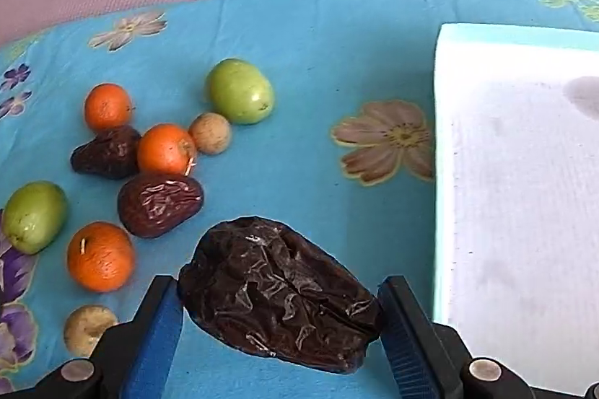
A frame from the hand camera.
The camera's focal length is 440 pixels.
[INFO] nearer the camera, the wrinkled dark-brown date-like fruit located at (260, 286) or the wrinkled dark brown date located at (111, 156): The wrinkled dark-brown date-like fruit
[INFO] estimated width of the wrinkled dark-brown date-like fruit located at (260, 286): 0.033 metres
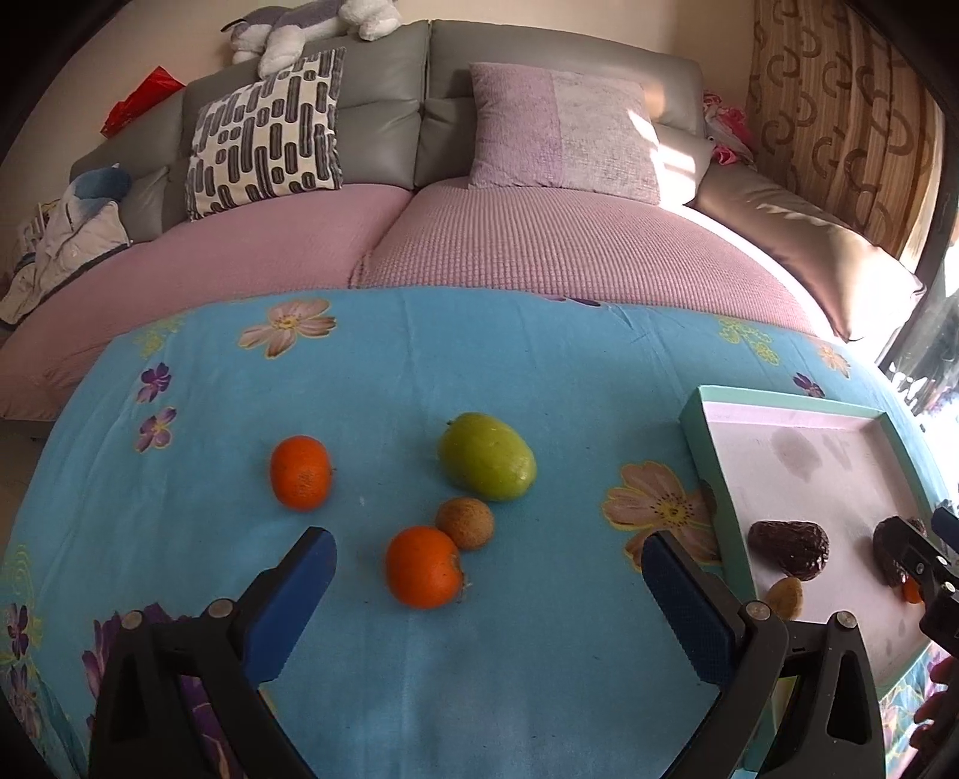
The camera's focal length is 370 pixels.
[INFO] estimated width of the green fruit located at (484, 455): 0.050 metres
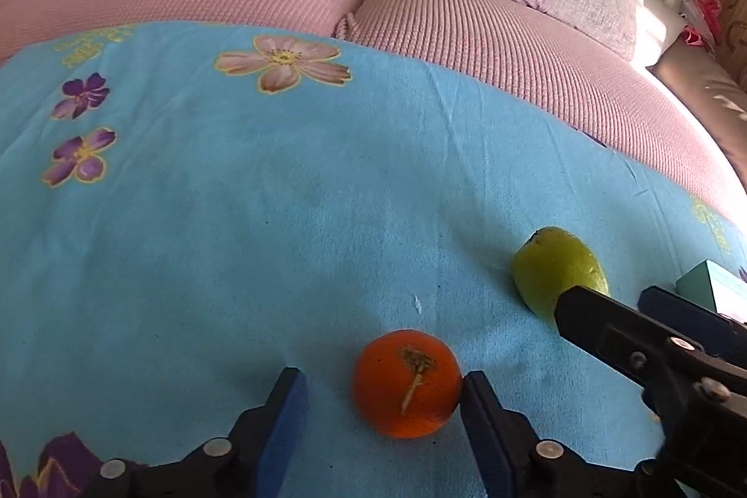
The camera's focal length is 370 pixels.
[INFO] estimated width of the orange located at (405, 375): 0.034 metres
